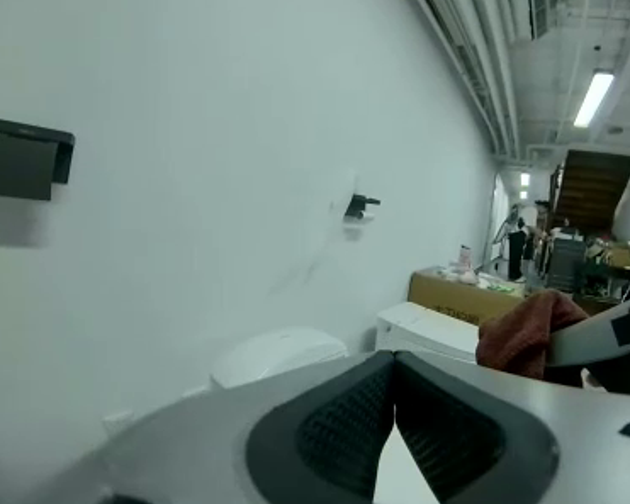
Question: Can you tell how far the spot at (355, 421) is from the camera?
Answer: 0.08 m.

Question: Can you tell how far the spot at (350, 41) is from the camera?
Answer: 0.95 m.

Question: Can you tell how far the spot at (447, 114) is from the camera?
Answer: 1.83 m.

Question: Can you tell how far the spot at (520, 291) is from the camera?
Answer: 1.42 m.

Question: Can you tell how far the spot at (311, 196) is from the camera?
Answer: 1.03 m.

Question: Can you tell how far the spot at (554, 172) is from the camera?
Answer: 3.22 m.

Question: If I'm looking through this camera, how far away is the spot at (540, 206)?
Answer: 3.22 m.

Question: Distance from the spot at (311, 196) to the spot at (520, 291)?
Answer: 1.59 m.

